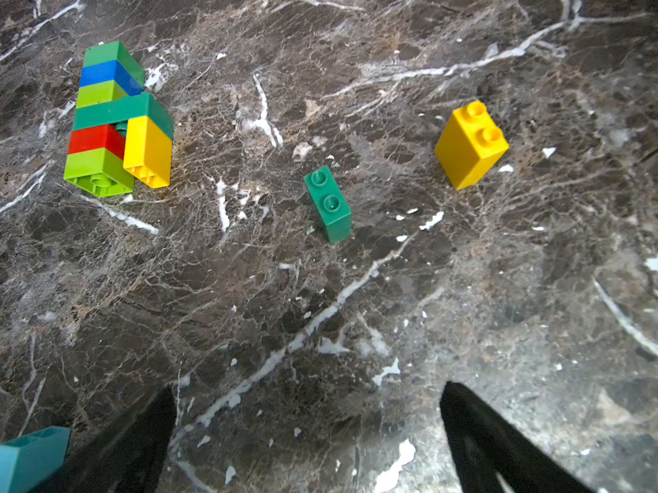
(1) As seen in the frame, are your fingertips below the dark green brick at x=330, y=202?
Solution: Yes.
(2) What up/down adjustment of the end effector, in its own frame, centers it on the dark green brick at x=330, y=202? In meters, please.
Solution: You'd move 0.036 meters up.
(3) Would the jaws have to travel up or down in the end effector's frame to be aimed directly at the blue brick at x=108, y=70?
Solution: Shift up.
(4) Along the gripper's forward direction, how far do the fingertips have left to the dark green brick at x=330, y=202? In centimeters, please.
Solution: About 8.1 centimeters, forward only.
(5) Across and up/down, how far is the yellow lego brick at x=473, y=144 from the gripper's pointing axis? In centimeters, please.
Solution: Shift 9.2 centimeters right and 6.3 centimeters up.
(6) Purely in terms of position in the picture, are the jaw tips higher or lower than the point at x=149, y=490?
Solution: The jaw tips are higher in the picture.
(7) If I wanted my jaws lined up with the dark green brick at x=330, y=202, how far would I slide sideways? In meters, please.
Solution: My estimate is 0.015 meters right.
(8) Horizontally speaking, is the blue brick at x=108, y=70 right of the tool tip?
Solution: No.
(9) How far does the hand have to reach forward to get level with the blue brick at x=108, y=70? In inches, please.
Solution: It's 7.5 inches.
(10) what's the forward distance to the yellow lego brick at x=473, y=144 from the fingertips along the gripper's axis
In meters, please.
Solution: About 0.093 meters, forward only.
